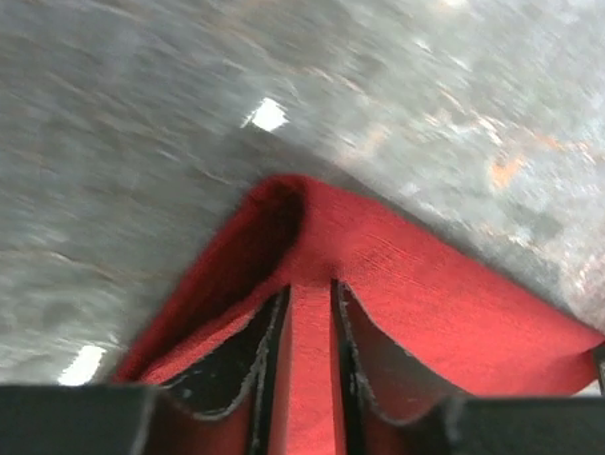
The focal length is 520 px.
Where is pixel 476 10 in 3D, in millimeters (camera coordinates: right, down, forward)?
(43, -54, 128)

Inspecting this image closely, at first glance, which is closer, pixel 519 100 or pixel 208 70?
pixel 208 70

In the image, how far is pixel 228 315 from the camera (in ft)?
0.481

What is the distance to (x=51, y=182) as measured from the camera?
0.096 meters

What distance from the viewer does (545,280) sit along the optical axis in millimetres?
288

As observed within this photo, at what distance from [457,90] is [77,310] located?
11.2cm

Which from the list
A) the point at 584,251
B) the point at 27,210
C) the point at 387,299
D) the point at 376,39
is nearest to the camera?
the point at 27,210

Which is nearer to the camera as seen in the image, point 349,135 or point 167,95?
point 167,95

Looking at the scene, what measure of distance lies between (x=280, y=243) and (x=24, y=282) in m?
0.062

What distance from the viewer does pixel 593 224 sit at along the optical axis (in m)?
0.275

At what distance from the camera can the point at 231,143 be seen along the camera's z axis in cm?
11.3

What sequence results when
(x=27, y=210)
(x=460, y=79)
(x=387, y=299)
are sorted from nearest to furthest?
(x=27, y=210) < (x=460, y=79) < (x=387, y=299)

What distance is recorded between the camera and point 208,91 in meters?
0.102

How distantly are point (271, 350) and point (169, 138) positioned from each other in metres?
0.046

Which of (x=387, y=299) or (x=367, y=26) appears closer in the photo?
(x=367, y=26)

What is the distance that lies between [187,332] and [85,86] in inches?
2.96

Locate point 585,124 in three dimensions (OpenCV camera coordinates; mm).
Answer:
(110, -40, 198)

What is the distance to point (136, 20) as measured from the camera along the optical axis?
0.087 m

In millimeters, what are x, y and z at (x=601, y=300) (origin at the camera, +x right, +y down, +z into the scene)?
(231, 57, 394)

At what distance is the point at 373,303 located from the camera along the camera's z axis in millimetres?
193

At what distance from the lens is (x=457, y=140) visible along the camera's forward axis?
158 mm

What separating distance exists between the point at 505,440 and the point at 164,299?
4.30 inches

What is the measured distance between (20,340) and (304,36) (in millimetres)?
88
